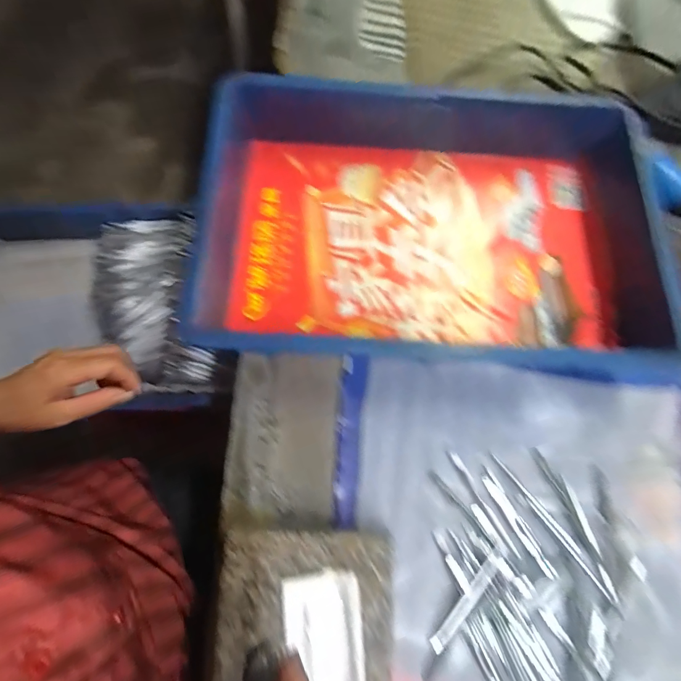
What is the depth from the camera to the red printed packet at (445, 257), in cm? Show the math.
Edges: (236, 237), (604, 259)
True size parallel to the image plane ≈ 40.5 cm
Apparent size = sqrt((604 - 236)^2 + (259 - 237)^2) = 369 px
Focal length ≈ 380 px
Distance = focal length * true size / apparent size = 380 * 40.5 / 369 = 41.7 cm
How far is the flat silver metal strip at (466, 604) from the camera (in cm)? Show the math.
Edges: (501, 556), (433, 651)
True size parallel to the image plane ≈ 9.8 cm
Apparent size = sqrt((501 - 433)^2 + (651 - 556)^2) = 117 px
Distance = focal length * true size / apparent size = 380 * 9.8 / 117 = 31.8 cm
